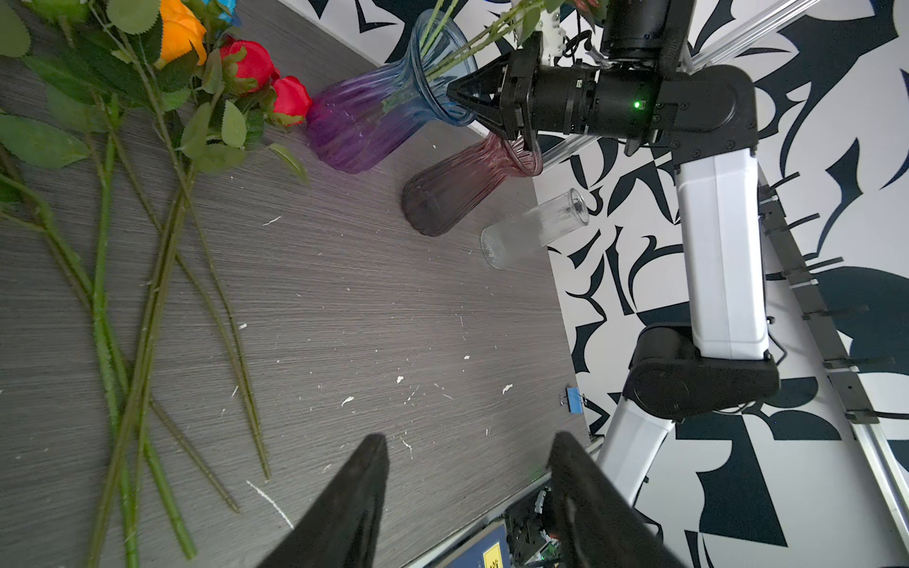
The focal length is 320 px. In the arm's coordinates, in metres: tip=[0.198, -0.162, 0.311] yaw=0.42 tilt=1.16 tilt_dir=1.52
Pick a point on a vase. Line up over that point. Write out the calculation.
Vase: pixel (450, 188)
Spot straight below the gripper: (222, 454)
Offset right in the image ≈ 0.168 m
Offset up in the image ≈ 0.327 m
Image right, in the arm's axes = (cos(yaw), sin(yaw)) = (cos(0.42), sin(0.42)) = (0.913, 0.408)
Image up, in the arm's axes = (-sin(yaw), cos(yaw)) = (-0.408, 0.913)
Move = offset right × image right + offset up × image up = 0.168 × (0.913, 0.408) + 0.327 × (-0.408, 0.913) = (0.020, 0.367) m
Target = tip + move = (0.198, -0.162) + (0.020, 0.367) = (0.218, 0.205) m
Length of the move = √(0.020² + 0.367²) = 0.368 m
Lined up before moving (within 0.02 m)? 0.368 ≥ 0.02, so no
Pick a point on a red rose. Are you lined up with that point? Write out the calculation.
Red rose: pixel (251, 72)
Spot straight below the gripper: (222, 454)
Offset right in the image ≈ -0.090 m, ignoring height (the point only appears right of the landing spot because of the viewpoint)
Offset up in the image ≈ 0.348 m
Image right, in the arm's axes = (cos(yaw), sin(yaw)) = (cos(0.42), sin(0.42)) = (0.913, 0.408)
Image up, in the arm's axes = (-sin(yaw), cos(yaw)) = (-0.408, 0.913)
Move = offset right × image right + offset up × image up = -0.090 × (0.913, 0.408) + 0.348 × (-0.408, 0.913) = (-0.224, 0.281) m
Target = tip + move = (0.198, -0.162) + (-0.224, 0.281) = (-0.026, 0.119) m
Length of the move = √((-0.224)² + 0.281²) = 0.359 m
Lined up (within 0.02 m)? 0.359 ≥ 0.02, so no
